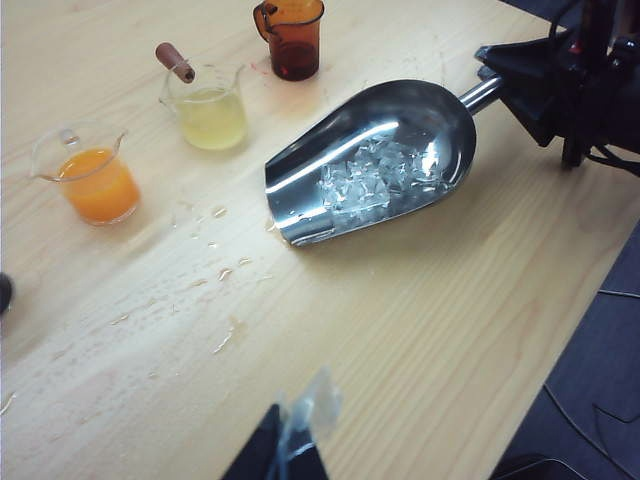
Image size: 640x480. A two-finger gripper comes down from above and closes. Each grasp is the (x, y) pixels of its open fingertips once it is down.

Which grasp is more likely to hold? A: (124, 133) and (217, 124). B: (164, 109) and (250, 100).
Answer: B

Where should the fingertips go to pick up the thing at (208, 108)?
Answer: [[159, 107], [251, 92]]

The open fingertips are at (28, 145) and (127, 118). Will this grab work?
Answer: No

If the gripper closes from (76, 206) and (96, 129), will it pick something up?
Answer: No

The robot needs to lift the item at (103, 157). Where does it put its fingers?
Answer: [[33, 182], [138, 150]]

